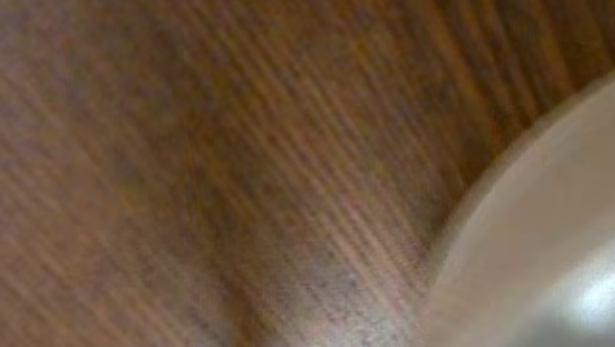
Question: Let me know the depth of the point at x=125, y=23.
1: 7.9 centimetres 2: 3.7 centimetres
Answer: 1

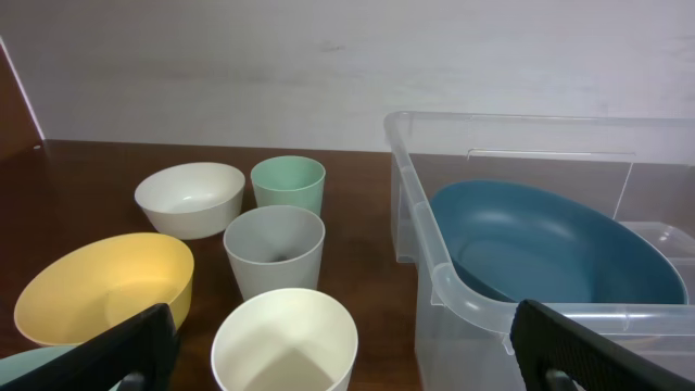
Question: Let me know the depth of the point at x=402, y=275.
1: 36.0 centimetres 2: 21.4 centimetres
Answer: 1

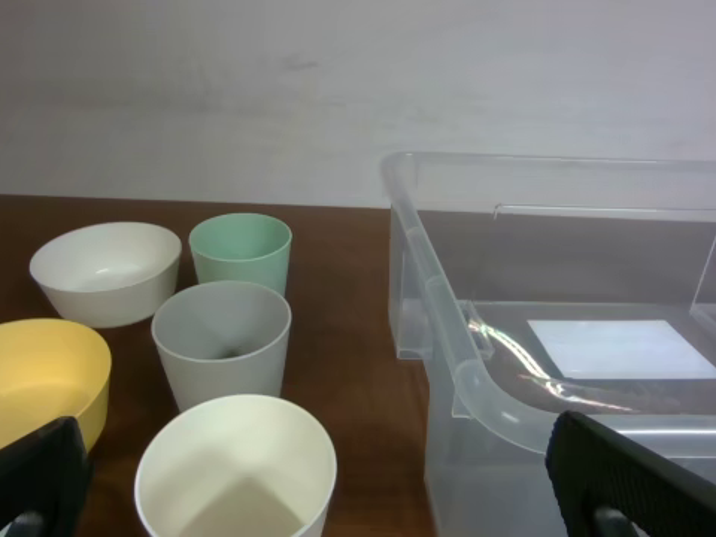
Question: Let me know the depth of the point at x=272, y=436.
1: 95.1 centimetres 2: 22.4 centimetres 3: 46.2 centimetres 4: 195.8 centimetres
Answer: 2

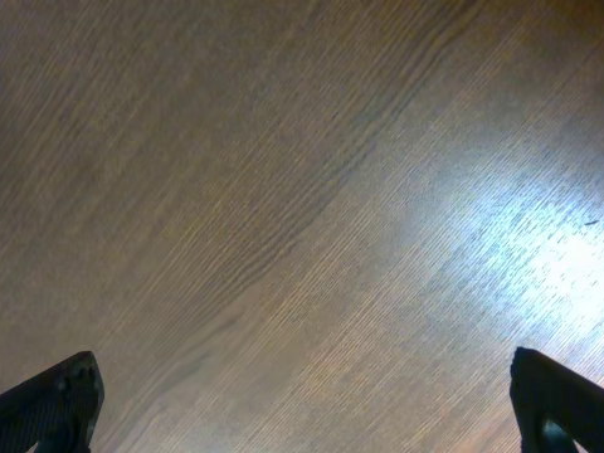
Question: Let me know the depth of the point at x=118, y=398.
1: 32.3 centimetres 2: 64.2 centimetres
Answer: 1

